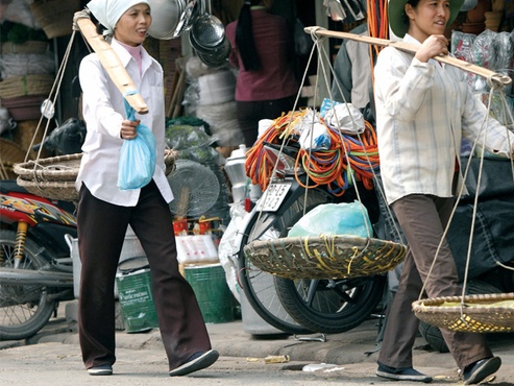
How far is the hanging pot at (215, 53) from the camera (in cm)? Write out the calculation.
Opposite edges: (197, 55), (230, 44)
Physical size ≈ 27.5 cm
Apparent size = sqrt((230 - 197)^2 + (55 - 44)^2) = 35 px
Focal length ≈ 2050 px
Depth = focal length * physical size / apparent size = 2050 * 27.5 / 35 = 1610.7 cm
